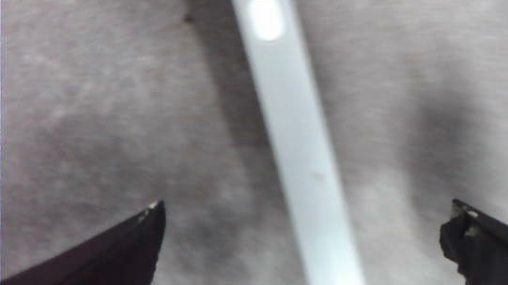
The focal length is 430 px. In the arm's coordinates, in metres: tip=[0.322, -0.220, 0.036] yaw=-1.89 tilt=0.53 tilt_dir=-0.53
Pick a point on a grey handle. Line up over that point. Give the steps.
Grey handle: at (296, 140)
Spot straight below the gripper: (300, 213)
Error right in the image ≈ -0.002 m
Error up in the image ≈ 0.027 m
Image right, in the arm's axes = (cos(yaw), sin(yaw)) = (cos(-1.89), sin(-1.89)) = (-0.314, -0.949)
Image up, in the arm's axes = (-sin(yaw), cos(yaw)) = (0.949, -0.314)
Move = error right * image right + error up * image up = -0.002 * (-0.314, -0.949) + 0.027 * (0.949, -0.314) = (0.026, -0.007) m
Goal = tip + move = (0.322, -0.220) + (0.026, -0.007) = (0.348, -0.227) m
Distance to move = sqrt(0.026^2 + (-0.007)^2) = 0.027 m
Lined up to begin with (within 0.02 m)? 0.027 >= 0.02, so no
